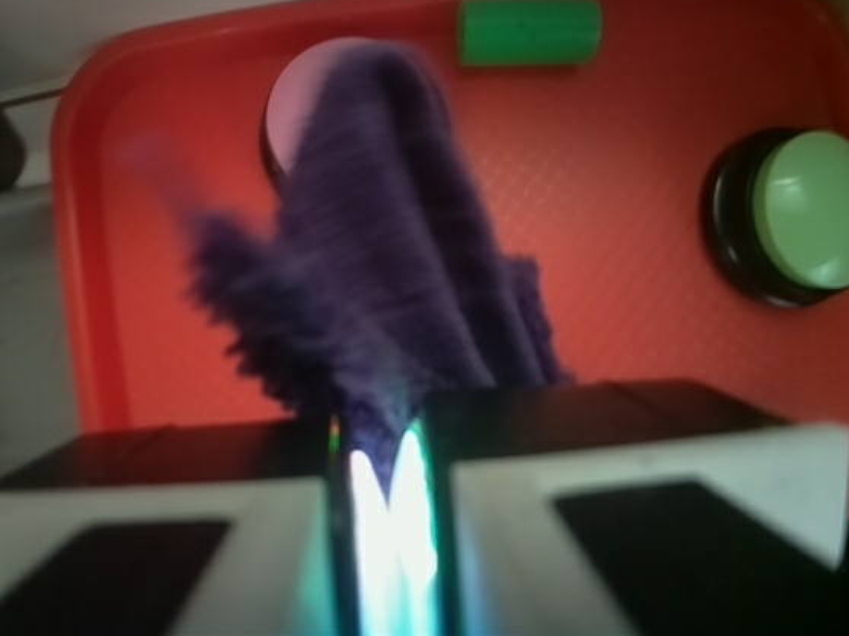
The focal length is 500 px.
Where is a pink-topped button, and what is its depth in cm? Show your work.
Location: (298, 104)
Edges: (268, 148), (340, 38)
Size in pixels = √((340 − 268)² + (148 − 38)²) = 131 px
Real size ≈ 5.7 cm
Depth = focal length × real size ÷ size in pixels = 500 × 5.7 ÷ 131 = 21.8 cm
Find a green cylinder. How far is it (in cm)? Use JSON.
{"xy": [531, 31], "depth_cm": 22.6}
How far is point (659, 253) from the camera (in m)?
0.243
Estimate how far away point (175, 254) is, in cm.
24.0
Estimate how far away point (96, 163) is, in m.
0.240
